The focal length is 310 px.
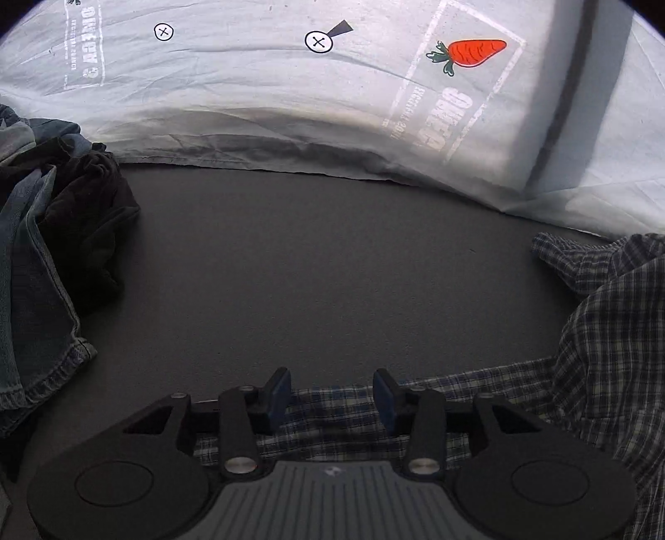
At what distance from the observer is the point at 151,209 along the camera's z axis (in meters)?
0.296

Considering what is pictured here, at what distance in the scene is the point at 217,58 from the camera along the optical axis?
0.252 metres

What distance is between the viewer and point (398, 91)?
9.91 inches

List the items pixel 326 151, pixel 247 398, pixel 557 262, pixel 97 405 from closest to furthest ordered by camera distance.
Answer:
pixel 247 398
pixel 97 405
pixel 557 262
pixel 326 151

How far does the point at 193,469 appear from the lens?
0.056 meters

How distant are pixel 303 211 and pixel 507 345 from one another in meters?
0.211

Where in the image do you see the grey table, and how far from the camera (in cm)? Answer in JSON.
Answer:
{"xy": [316, 266], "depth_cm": 24.4}

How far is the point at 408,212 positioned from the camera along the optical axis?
282mm

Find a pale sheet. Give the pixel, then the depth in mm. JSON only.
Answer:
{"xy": [291, 92], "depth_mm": 283}

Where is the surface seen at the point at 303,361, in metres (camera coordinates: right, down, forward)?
(-0.019, 0.040, 0.200)

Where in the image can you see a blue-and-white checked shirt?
[615,332]

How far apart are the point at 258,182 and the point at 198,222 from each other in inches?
3.17

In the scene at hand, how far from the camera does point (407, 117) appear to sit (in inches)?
10.79

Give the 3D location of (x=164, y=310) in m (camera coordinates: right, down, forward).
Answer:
(-0.133, 0.008, 0.222)

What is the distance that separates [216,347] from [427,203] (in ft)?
0.774

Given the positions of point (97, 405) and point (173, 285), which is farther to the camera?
point (173, 285)

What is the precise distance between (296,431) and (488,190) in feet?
0.970

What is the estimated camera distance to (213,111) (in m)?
0.322

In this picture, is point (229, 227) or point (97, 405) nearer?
point (97, 405)

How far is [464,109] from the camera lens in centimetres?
24.1
